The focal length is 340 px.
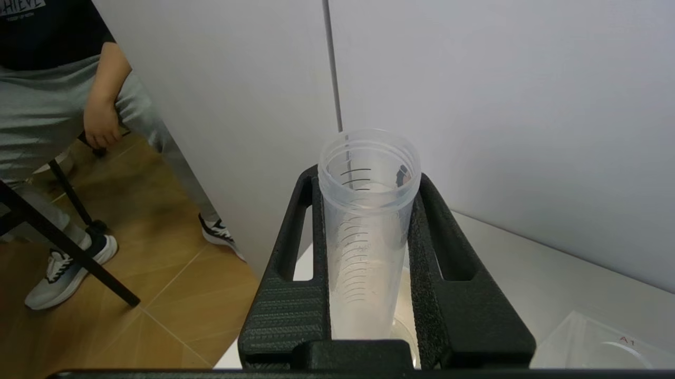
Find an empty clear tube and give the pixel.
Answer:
(364,231)

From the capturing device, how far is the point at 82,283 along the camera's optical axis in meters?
1.29

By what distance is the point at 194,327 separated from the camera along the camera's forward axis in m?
1.10

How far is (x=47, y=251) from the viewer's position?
1.43 meters

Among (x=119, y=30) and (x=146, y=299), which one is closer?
(x=119, y=30)

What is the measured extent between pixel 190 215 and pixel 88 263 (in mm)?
462

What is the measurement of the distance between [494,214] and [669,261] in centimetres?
13.0

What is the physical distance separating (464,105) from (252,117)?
0.30m

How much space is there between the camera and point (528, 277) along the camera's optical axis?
297mm

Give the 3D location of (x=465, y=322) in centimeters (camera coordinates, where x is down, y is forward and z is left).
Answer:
(2.7, 6.7, -2.6)

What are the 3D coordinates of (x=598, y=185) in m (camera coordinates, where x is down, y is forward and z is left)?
(-0.001, 0.257, -0.202)

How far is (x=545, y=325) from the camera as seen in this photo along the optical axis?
266mm

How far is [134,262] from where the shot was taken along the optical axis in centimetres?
131.8

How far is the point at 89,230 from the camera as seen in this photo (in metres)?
1.35

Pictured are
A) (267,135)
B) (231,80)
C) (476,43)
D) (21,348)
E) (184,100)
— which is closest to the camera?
(476,43)

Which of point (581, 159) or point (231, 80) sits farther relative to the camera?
point (231, 80)

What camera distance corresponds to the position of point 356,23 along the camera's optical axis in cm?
28.3

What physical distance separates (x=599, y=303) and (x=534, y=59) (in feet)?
0.66
